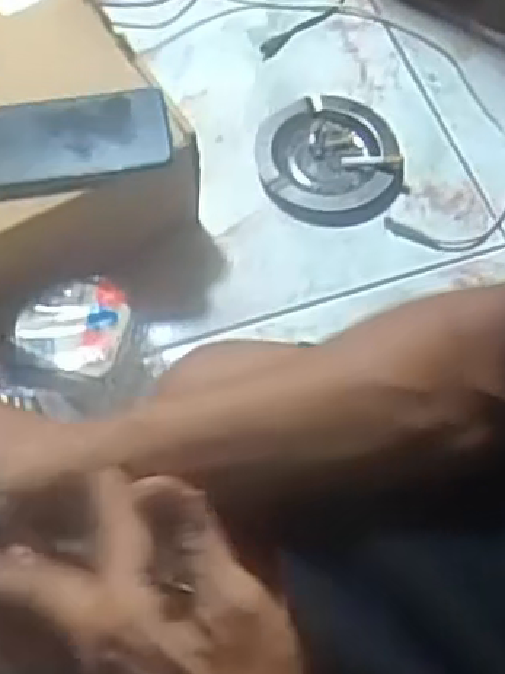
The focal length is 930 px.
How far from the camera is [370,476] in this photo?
495mm

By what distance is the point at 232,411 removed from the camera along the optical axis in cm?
48.5

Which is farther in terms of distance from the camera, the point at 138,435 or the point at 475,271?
the point at 475,271

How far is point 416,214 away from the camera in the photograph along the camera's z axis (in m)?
0.761

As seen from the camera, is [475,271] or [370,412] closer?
[370,412]

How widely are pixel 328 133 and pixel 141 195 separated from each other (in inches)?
8.15

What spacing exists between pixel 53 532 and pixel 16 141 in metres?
0.292

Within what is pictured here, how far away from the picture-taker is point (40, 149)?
657 mm

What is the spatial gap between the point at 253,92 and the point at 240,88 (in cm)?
1.2

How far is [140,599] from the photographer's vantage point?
0.388 m

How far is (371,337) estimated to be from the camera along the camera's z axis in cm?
49.0

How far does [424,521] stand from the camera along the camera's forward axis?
0.506m

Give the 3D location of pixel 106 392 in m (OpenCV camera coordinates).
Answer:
(-0.099, 0.038, 0.643)

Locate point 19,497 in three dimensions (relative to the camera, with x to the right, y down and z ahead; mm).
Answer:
(-114, 79, 465)

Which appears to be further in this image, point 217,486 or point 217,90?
point 217,90

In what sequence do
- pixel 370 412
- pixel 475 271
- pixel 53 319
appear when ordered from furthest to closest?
pixel 475 271 → pixel 53 319 → pixel 370 412

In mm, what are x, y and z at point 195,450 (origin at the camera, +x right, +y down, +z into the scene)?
(-29, 59, 482)

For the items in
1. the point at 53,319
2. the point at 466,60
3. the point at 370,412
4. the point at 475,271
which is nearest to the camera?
the point at 370,412

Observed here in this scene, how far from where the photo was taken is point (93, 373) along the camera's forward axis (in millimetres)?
640

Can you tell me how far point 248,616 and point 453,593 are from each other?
0.188 meters

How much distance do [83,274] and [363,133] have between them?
0.268 metres

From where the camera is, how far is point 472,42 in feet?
2.823

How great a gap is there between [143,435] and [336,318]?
0.278m
